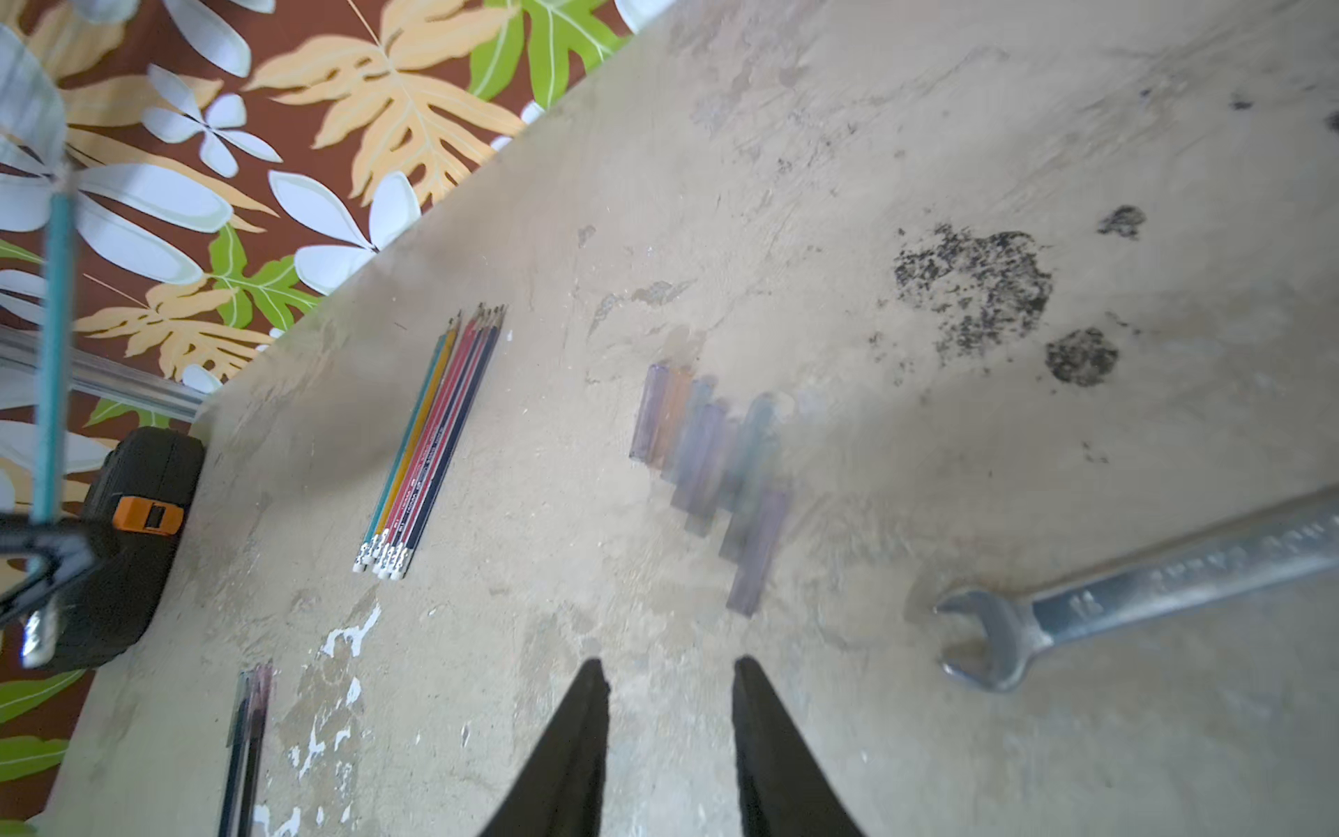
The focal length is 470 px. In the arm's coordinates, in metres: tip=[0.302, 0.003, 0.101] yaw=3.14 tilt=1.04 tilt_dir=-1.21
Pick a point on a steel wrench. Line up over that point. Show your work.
Steel wrench: at (1131, 586)
Going straight down, the gripper lands at: (804, 683)
Error right in the image ≈ 0.094 m
Error up in the image ≈ 0.023 m
Image right, in the arm's axes = (cos(yaw), sin(yaw)) = (cos(3.14), sin(3.14)) = (-1.000, 0.002)
Image up, in the arm's axes = (-sin(yaw), cos(yaw)) = (-0.002, -1.000)
Move = error right × image right + error up × image up = 0.094 × (-1.000, 0.002) + 0.023 × (-0.002, -1.000) = (-0.094, -0.023) m
New position = tip + move = (0.302, 0.003) + (-0.094, -0.023) = (0.208, -0.020) m
Length of the move = √((-0.094)² + (-0.023)²) = 0.097 m
Lined up before moving (within 0.02 m)? 0.097 ≥ 0.02, so no
